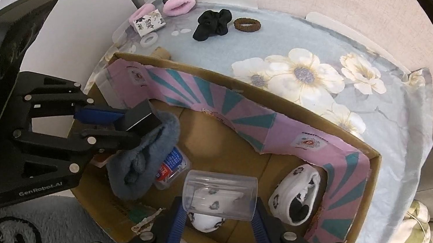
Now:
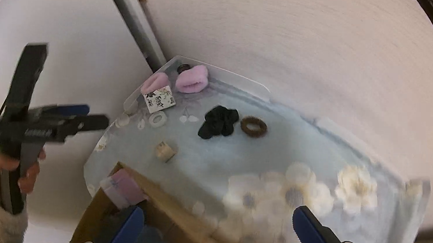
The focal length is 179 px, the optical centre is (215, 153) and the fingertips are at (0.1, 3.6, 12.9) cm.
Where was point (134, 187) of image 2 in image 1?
[132, 84]
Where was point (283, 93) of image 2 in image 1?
out of view
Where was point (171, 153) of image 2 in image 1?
[168, 55]
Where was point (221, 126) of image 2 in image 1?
[216, 23]
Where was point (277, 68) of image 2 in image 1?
out of view
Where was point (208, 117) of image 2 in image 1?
[201, 19]
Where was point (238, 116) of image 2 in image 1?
[231, 16]
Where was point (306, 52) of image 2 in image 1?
out of view
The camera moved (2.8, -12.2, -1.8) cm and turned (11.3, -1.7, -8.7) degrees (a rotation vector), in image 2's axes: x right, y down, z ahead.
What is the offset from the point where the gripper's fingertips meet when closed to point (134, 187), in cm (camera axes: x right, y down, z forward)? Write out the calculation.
Same point in image 1: (132, 84)
Lens distortion: too large to triangulate
Estimated depth ≈ 25.7 cm
Right of the camera ≈ -12.6 cm
Down from the camera ≈ 5.3 cm
From the fingertips = (right, down, depth) - fingertips = (-12.6, 5.3, 25.7) - (0.1, 3.6, 12.9) = (-12.7, 1.7, 12.8) cm
Would closing now pinch that exact spot? no
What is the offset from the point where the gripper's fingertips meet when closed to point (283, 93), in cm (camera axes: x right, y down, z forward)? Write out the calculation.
Same point in image 1: out of view, so can't triangulate
Estimated depth ≈ 30.9 cm
Right of the camera ≈ 12.8 cm
Down from the camera ≈ -11.3 cm
From the fingertips = (right, down, depth) - fingertips = (12.8, -11.3, 30.9) - (0.1, 3.6, 12.9) = (12.7, -14.9, 18.0) cm
Would closing now pinch that exact spot? no
